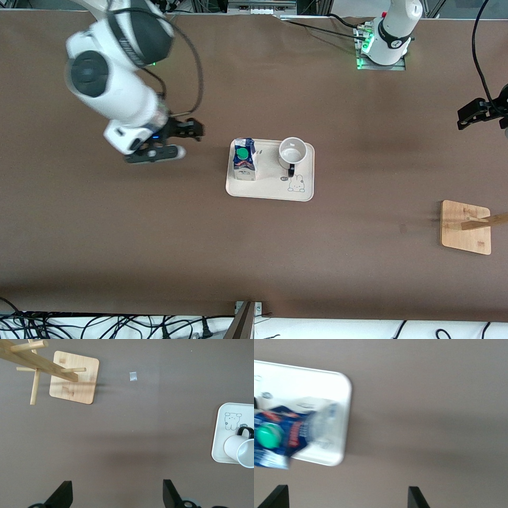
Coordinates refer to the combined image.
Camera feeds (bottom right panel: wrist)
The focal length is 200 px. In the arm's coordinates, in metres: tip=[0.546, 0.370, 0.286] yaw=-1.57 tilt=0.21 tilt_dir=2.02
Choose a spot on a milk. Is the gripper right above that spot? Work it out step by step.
Milk: at (286, 435)
Where the gripper would land: (382, 418)
Error right in the image ≈ -0.118 m
Error up in the image ≈ 0.011 m (measured parallel to the ground, though from here the point appears below the landing spot)
Image right, in the arm's axes = (cos(yaw), sin(yaw)) = (cos(-1.57), sin(-1.57)) = (0.001, -1.000)
Image up, in the arm's axes = (-sin(yaw), cos(yaw)) = (1.000, 0.001)
Move = error right * image right + error up * image up = -0.118 * (0.001, -1.000) + 0.011 * (1.000, 0.001) = (0.011, 0.118) m
Goal = tip + move = (0.546, 0.370) + (0.011, 0.118) = (0.557, 0.488) m
Distance to move = sqrt(0.011^2 + 0.118^2) = 0.119 m
Lined up (within 0.02 m)? 0.119 >= 0.02, so no
